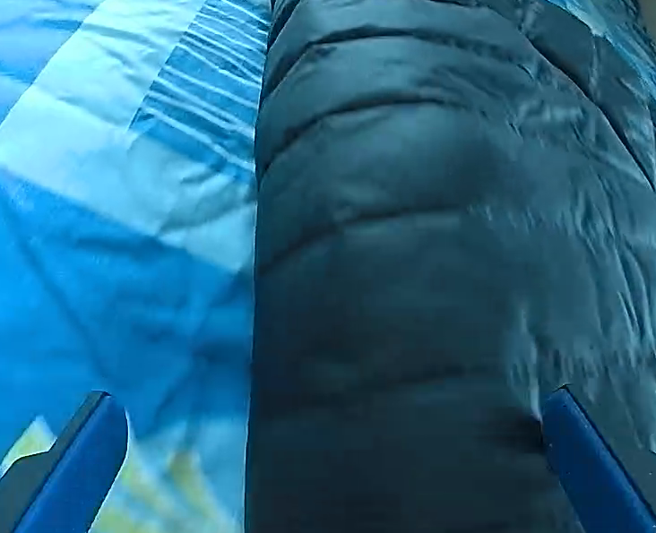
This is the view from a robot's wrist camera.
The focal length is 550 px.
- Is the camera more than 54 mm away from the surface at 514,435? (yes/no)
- yes
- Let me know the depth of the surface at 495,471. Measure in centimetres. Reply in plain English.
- From the viewpoint of this photo, the surface at 495,471 is 11.2 cm away.
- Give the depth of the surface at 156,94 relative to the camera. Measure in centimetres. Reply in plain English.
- The distance between the lens and the surface at 156,94 is 20.1 cm.
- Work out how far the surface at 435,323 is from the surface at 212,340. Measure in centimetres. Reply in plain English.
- The real-world distance between the surface at 435,323 and the surface at 212,340 is approximately 6.8 cm.
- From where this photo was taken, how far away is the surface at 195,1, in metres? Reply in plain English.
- From the lens, the surface at 195,1 is about 0.250 m away.
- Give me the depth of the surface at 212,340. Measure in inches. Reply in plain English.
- Looking through the camera, the surface at 212,340 is about 6.3 in away.
